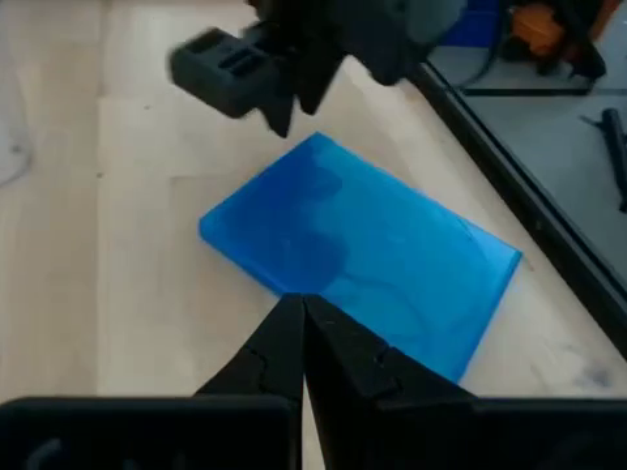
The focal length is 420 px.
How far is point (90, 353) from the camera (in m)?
0.217
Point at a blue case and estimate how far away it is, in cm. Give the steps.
Position in the image: (335, 234)
Edge pixels: (247, 182), (486, 325)
Apparent size = √((486 − 247)² + (325 − 182)²) = 279 px
True size ≈ 17.7 cm
Depth = focal length × true size / apparent size = 420 × 17.7 / 279 = 26.6 cm
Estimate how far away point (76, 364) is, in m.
0.213
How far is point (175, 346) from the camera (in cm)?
22.5
